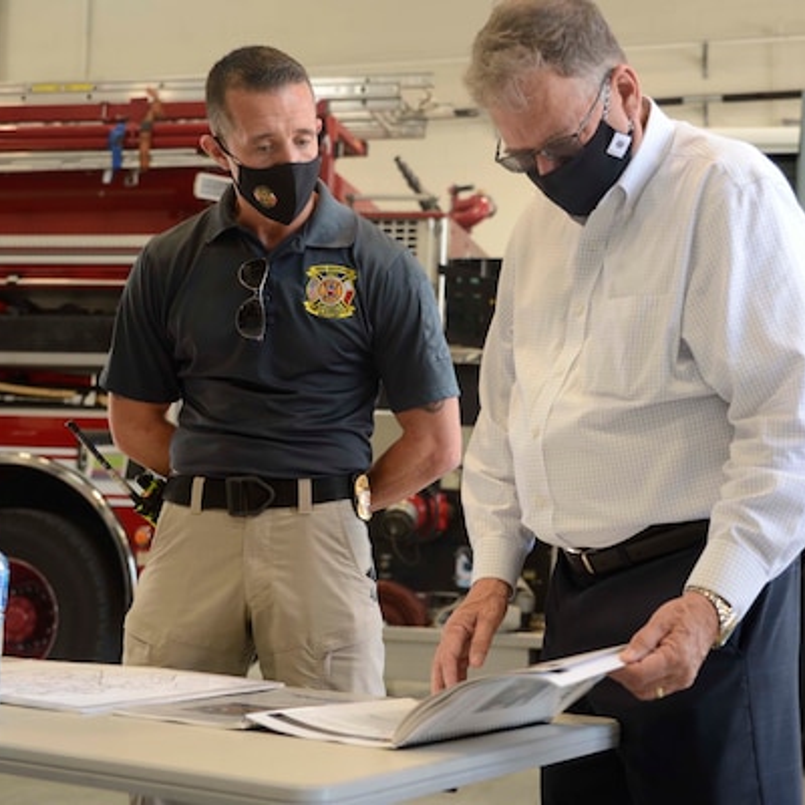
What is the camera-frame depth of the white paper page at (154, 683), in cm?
203.7
